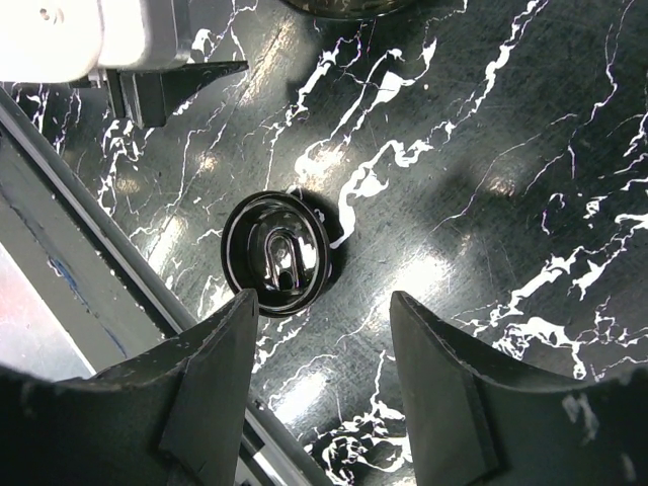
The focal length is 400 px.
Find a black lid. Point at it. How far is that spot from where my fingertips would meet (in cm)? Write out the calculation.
Where the fingertips would meet: pixel (323, 299), depth ≈ 14.9 cm
Black lid: pixel (275, 248), depth ≈ 29.8 cm
Ahead = object depth - fingertip depth = 29.8 - 14.9 = 14.9 cm
Right of the fingertips ≈ -3.7 cm
Down from the fingertips ≈ -1.8 cm
Distance = √(ahead² + right² + down²) = √(14.9² + (-3.7)² + (-1.8)²) = 15.5 cm
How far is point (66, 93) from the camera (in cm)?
38.3
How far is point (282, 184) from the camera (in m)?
0.292
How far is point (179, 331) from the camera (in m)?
0.378
